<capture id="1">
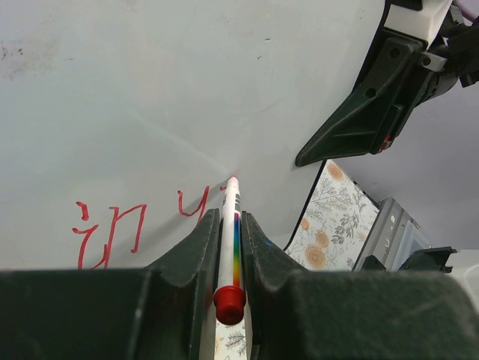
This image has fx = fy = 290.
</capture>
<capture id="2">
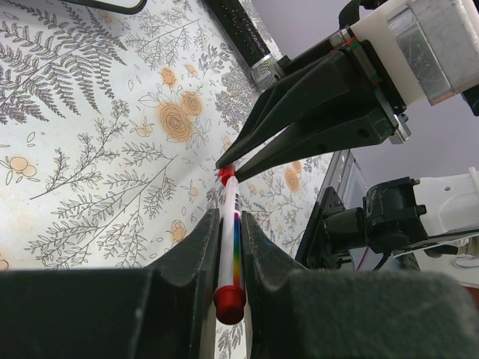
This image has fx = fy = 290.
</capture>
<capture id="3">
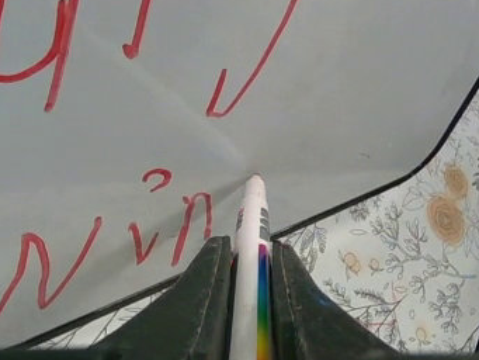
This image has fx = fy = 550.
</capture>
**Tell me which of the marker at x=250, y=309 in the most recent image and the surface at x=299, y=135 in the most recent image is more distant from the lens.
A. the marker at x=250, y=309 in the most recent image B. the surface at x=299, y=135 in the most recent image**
B

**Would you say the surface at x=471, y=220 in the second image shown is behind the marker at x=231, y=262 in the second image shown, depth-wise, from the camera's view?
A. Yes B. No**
A

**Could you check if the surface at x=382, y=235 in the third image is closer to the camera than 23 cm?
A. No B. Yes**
A

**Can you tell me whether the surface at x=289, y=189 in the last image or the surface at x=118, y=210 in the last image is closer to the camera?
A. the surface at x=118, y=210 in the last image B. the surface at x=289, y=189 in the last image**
A

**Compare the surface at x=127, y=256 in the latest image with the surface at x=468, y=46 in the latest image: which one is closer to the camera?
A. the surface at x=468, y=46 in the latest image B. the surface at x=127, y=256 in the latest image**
B

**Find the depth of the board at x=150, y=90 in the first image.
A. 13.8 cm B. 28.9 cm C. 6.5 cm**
A

